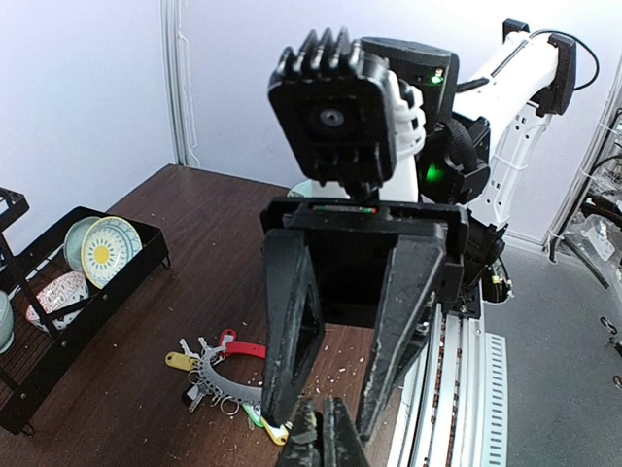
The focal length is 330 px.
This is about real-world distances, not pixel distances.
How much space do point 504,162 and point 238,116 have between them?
0.631 meters

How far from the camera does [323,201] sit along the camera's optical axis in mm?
159

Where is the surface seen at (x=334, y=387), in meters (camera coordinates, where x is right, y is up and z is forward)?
(0.019, -0.190, 0.402)

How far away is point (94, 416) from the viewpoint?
0.318 meters

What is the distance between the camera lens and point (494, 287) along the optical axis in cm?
56.4

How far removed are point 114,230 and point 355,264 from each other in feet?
1.653

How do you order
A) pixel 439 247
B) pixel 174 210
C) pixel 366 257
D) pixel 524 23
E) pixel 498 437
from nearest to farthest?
pixel 439 247 → pixel 366 257 → pixel 524 23 → pixel 498 437 → pixel 174 210

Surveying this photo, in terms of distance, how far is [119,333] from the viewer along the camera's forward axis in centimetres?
42.4

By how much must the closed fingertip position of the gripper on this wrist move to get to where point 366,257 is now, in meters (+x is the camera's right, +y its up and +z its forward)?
(0.020, 0.046, 0.051)

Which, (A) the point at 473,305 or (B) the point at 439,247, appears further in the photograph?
(A) the point at 473,305

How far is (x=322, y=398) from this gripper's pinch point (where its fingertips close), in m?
0.330

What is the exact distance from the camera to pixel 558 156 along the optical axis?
1.853 ft

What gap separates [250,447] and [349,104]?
38.1 cm

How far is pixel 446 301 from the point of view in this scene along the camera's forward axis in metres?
0.163

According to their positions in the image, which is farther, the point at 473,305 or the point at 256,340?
the point at 473,305

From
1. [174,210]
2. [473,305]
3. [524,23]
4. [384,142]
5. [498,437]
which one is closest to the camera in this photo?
[384,142]

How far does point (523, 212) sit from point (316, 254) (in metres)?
0.710

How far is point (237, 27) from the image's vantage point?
626 mm

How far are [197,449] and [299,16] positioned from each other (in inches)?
30.58

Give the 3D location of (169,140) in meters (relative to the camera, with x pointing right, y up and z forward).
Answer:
(-0.423, 0.286, 0.820)

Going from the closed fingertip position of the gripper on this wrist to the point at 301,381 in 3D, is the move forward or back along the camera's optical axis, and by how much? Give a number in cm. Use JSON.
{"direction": "forward", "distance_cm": 4.4}

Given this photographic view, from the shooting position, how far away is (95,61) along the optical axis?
50.4cm

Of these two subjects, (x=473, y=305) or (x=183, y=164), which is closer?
(x=473, y=305)

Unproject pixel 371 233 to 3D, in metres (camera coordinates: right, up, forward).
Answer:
(0.021, 0.004, 0.135)

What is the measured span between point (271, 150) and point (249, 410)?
2.047 ft

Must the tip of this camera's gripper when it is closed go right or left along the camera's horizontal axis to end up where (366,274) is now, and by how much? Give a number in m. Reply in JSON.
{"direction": "right", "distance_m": 0.021}

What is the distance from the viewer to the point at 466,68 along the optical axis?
54.2 cm
